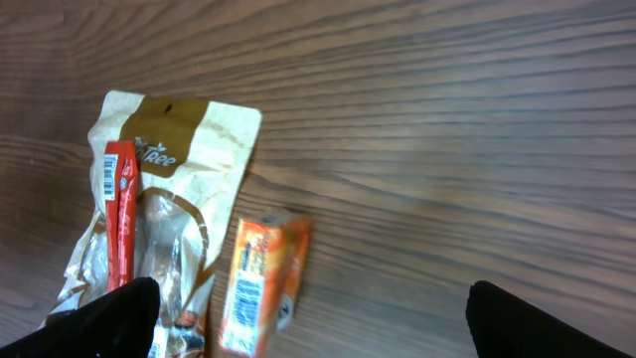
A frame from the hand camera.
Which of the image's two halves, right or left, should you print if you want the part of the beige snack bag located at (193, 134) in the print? left
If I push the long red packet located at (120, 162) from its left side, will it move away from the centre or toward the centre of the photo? toward the centre
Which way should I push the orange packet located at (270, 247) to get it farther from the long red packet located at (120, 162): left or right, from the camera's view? right
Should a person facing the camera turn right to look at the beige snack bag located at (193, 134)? yes
